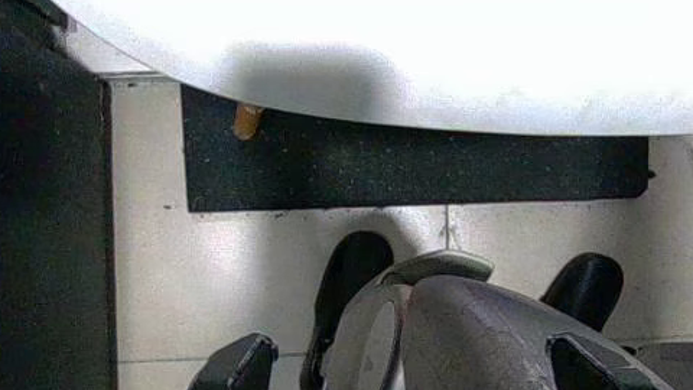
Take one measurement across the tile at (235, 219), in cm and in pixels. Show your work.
Actual size ≈ 34.2 cm
Opposite edges: (114, 222), (443, 214)
Size in pixels = √((443 - 114)² + (222 - 214)²) = 329 px
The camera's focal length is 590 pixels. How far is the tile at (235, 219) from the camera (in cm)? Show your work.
Depth = focal length × actual size / size in pixels = 590 × 34.2 / 329 = 61.3 cm
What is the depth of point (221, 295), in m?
0.626
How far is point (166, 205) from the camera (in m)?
0.607
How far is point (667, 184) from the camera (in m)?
0.645
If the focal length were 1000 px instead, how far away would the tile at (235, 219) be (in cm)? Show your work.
Depth = focal length × actual size / size in pixels = 1000 × 34.2 / 329 = 104.0 cm
